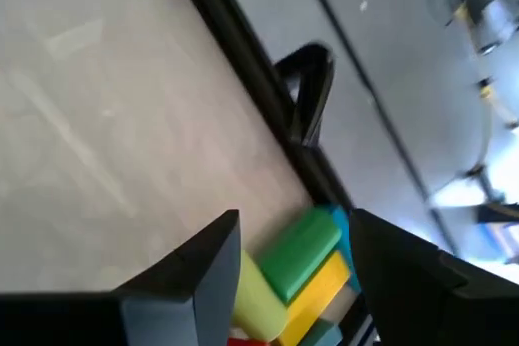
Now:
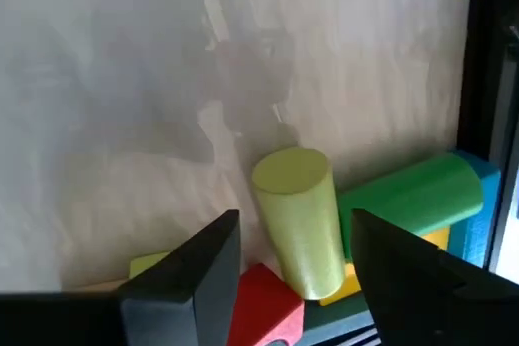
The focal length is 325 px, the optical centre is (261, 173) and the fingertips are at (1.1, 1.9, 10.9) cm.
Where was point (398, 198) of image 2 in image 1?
[293, 246]
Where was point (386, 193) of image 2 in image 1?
[285, 247]
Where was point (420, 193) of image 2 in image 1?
[303, 237]
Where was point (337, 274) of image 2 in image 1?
[282, 318]
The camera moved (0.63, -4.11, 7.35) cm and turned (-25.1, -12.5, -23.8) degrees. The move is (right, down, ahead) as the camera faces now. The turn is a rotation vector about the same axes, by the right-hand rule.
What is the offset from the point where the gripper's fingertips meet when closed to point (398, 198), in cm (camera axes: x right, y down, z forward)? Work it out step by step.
Match in image 1: (293, 246)
Lens distortion: small
With the camera's turn undone = (293, 246) rotated by (25.1, 12.5, 23.8) degrees = (362, 127)
Parallax in y = 127 - 198 = -71 px
Pixels from centre = 127 - 173 = -46 px
Depth = (focal length * move down - pixels from centre * move ahead) / parallax = (325 * (-4.11) - (-46) * 7.35) / (-71) = (-1335.75 - (-338.1)) / (-71) = -997.65 / (-71) = 14.1 cm
Right of the camera = (x - centre x) * depth / focal length = (398 - 261) * 14.1 / 325 = 5.9 cm
Down from the camera = (y - centre y) * depth / focal length = (198 - 173) * 14.1 / 325 = 1.1 cm
Offset = (right, down, depth) - fingertips = (5.9, 1.1, 14.1) - (1.1, 1.9, 10.9) = (4.8, -0.8, 3.2) cm
Between the fingers? no
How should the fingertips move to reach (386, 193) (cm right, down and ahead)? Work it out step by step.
Match in image 1: (285, 247)
Lens distortion: small
With the camera's turn undone = (285, 247) rotated by (25.1, 12.5, 23.8) degrees = (354, 125)
Parallax in y = 125 - 193 = -68 px
Pixels from centre = 125 - 173 = -48 px
Depth = (focal length * move down - pixels from centre * move ahead) / parallax = (325 * (-4.11) - (-48) * 7.35) / (-68) = (-1335.75 - (-352.8)) / (-68) = -982.95 / (-68) = 14.5 cm
Right of the camera = (x - centre x) * depth / focal length = (386 - 261) * 14.5 / 325 = 5.6 cm
Down from the camera = (y - centre y) * depth / focal length = (193 - 173) * 14.5 / 325 = 0.9 cm
Offset = (right, down, depth) - fingertips = (5.6, 0.9, 14.5) - (1.1, 1.9, 10.9) = (4.5, -1.0, 3.6) cm
Between the fingers? no
